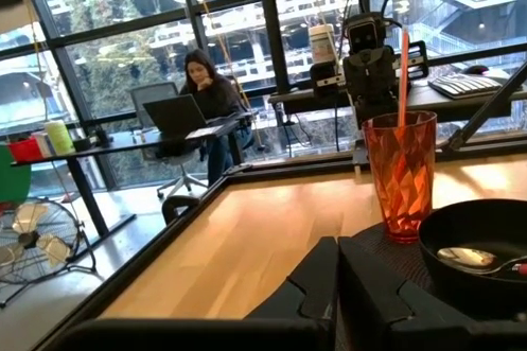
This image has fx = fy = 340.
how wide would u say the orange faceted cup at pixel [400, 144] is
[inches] 2.8 inches
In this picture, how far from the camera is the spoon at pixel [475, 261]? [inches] 13.6 inches
